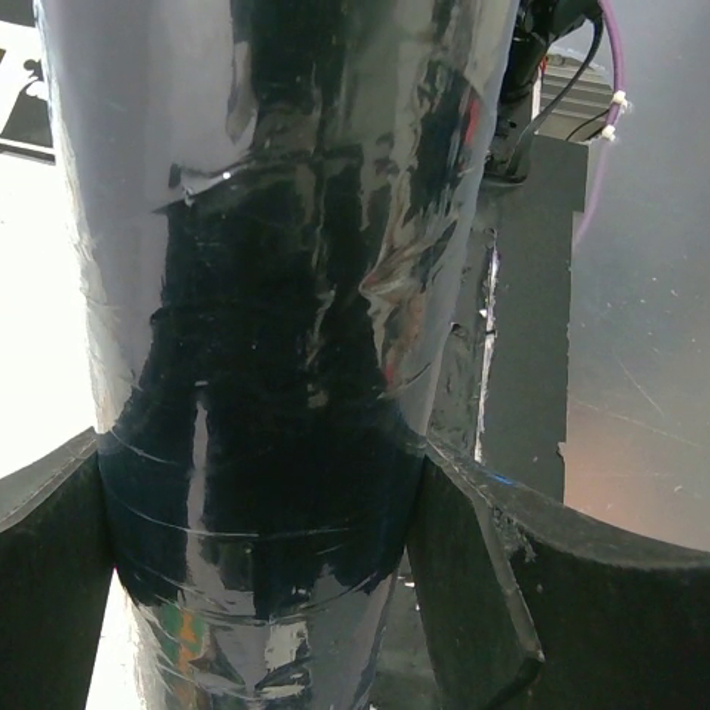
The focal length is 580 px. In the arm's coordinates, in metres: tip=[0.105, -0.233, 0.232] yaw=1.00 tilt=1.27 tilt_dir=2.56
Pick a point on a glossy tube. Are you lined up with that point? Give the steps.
Glossy tube: pixel (272, 159)
Spot straight below the gripper: (264, 430)
Error right in the picture ≈ 0.000 m
Error up in the picture ≈ 0.006 m
Picture right, in the arm's axes = (cos(yaw), sin(yaw)) = (cos(1.00), sin(1.00)) = (0.540, 0.841)
Picture up, in the arm's axes = (-sin(yaw), cos(yaw)) = (-0.841, 0.540)
Move = error right · picture right + error up · picture up = 0.000 · (0.540, 0.841) + 0.006 · (-0.841, 0.540) = (-0.005, 0.003) m
Goal = tip + move = (0.105, -0.233) + (-0.005, 0.003) = (0.100, -0.230) m
Distance to move = √((-0.005)² + 0.003²) = 0.006 m
Lined up (within 0.02 m)? 0.006 < 0.02, so yes
